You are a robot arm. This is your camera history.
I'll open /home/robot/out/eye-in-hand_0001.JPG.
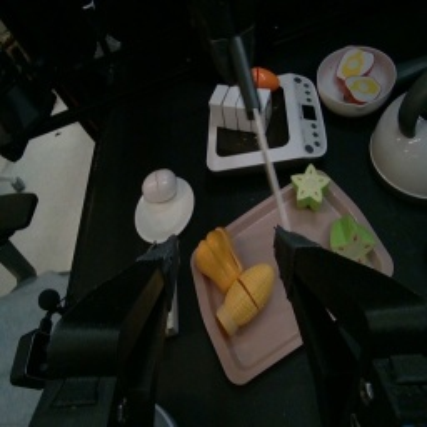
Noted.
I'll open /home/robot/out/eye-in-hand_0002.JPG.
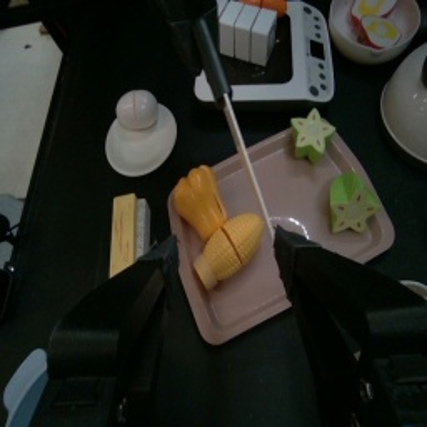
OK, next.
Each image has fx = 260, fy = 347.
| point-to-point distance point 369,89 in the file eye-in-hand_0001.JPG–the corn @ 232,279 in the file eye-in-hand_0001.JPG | 30.4 cm |
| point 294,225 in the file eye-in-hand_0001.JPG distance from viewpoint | 35.2 cm |
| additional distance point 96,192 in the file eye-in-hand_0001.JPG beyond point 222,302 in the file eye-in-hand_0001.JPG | 14.8 cm |
